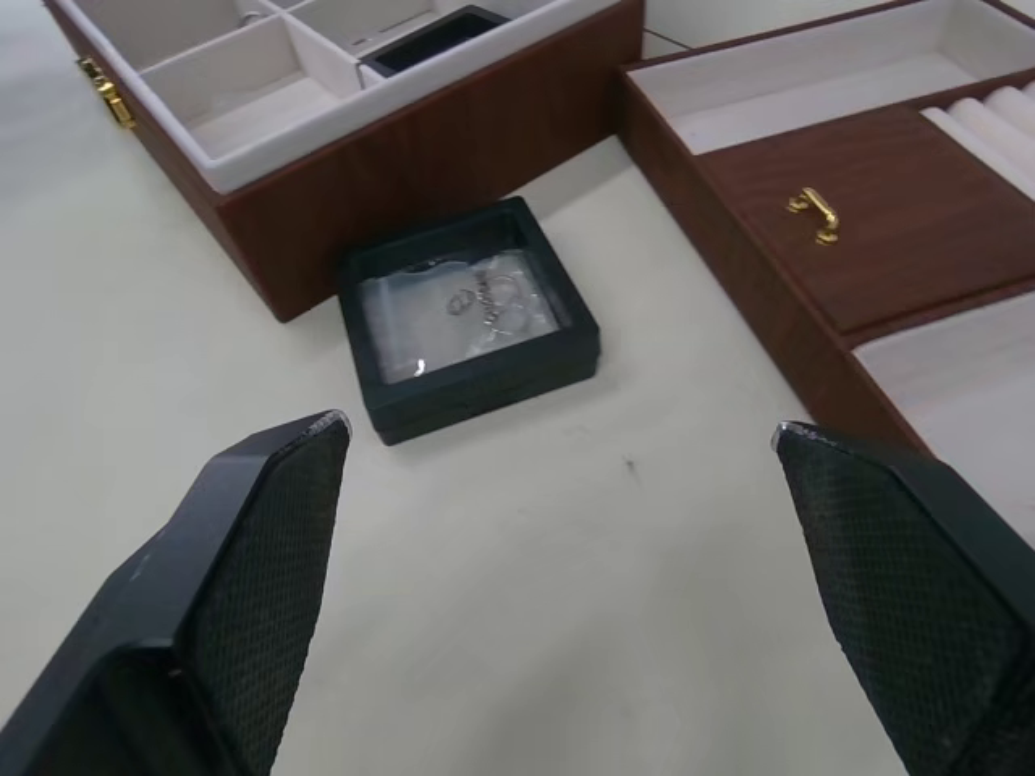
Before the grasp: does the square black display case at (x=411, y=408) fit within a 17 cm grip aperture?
yep
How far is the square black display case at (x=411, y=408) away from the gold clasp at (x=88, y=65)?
about 19.1 cm
